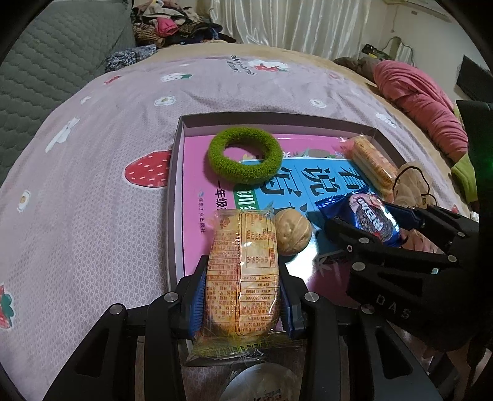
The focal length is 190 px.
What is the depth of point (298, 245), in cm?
12.7
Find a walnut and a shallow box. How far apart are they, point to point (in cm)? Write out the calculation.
Walnut: at (293, 231), depth ≈ 12.6 cm
Shallow box: at (176, 173), depth ≈ 15.8 cm
Gap in the image plane ≈ 10.4 cm
Depth gap = 15.8 - 12.6 = 3.2 cm
Straight-line distance = √(gap in the image plane² + depth gap²) = √(10.4² + 3.2²) = 10.9 cm
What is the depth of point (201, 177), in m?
0.18
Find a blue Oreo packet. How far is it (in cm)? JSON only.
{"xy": [370, 216], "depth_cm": 13.5}
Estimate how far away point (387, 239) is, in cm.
12.6
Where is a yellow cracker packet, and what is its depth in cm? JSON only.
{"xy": [243, 271], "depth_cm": 9.8}
